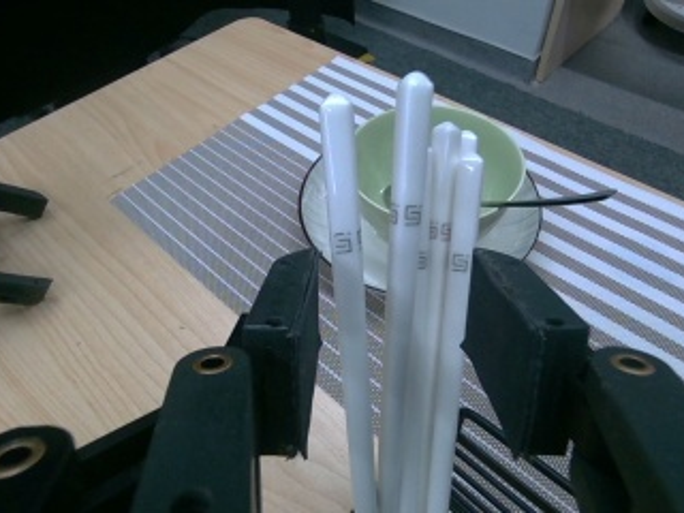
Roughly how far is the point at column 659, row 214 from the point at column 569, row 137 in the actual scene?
~105.9 centimeters
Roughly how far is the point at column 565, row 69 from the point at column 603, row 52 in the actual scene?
~18.1 centimeters
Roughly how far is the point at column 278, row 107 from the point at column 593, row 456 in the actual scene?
~46.7 centimeters
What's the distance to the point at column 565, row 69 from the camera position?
The camera is 150.4 centimeters from the point at column 565, row 69.
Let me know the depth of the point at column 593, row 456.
Estimated at 6.7 centimeters.
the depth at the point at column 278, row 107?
About 48.4 centimeters.
